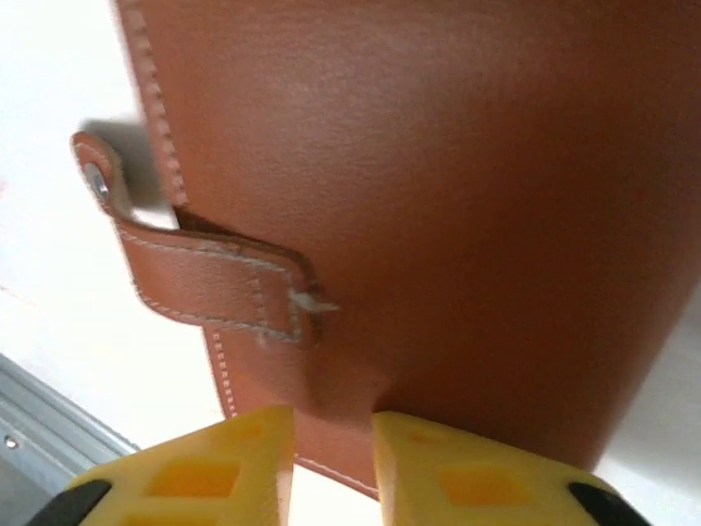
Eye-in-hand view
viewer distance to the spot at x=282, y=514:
3.3in
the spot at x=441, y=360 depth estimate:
3.1in
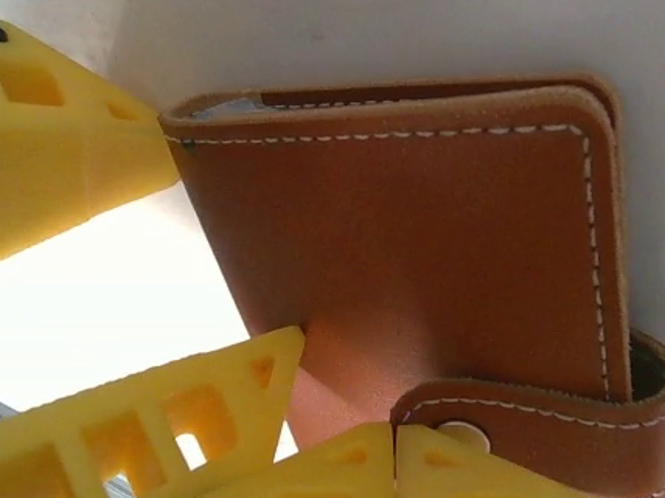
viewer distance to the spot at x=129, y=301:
7.0in
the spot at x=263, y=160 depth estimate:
3.6in
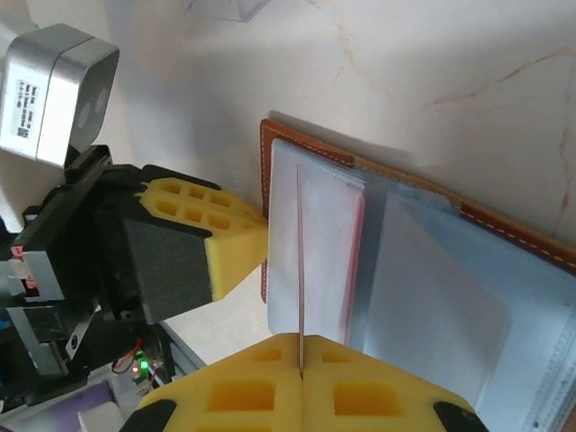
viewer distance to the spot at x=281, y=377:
2.8in
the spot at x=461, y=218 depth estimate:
4.6in
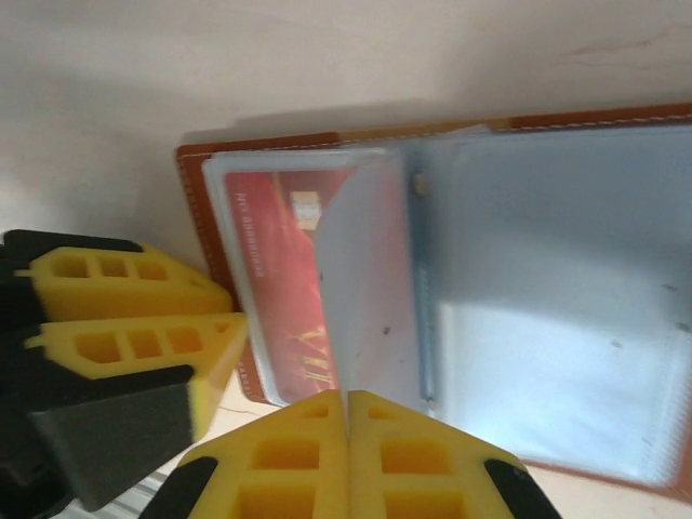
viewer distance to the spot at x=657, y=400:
4.2in
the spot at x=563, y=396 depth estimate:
4.6in
